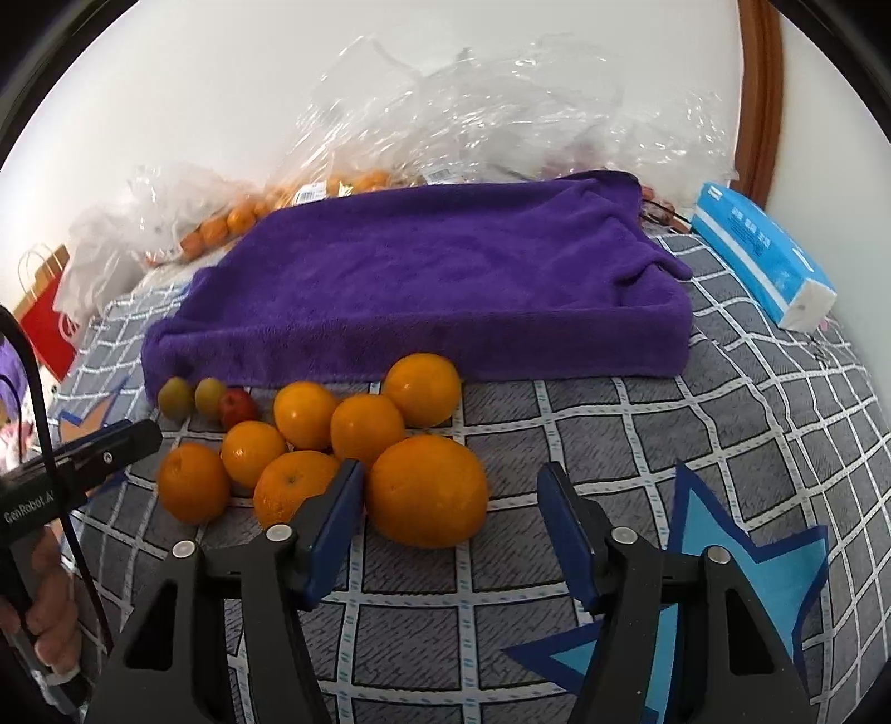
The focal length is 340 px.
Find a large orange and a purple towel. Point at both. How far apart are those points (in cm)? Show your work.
Large orange: pixel (425, 488), depth ≈ 9.7 cm
Purple towel: pixel (546, 280), depth ≈ 22.1 cm
Offset in the image plane ≈ 12.3 cm
Depth offset = 22.1 - 9.7 = 12.4 cm
Straight-line distance = √(offset in the image plane² + depth offset²) = √(12.3² + 12.4²) = 17.5 cm
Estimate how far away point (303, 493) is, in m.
0.11
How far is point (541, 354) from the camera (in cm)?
16.0
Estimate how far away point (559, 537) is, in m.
0.08
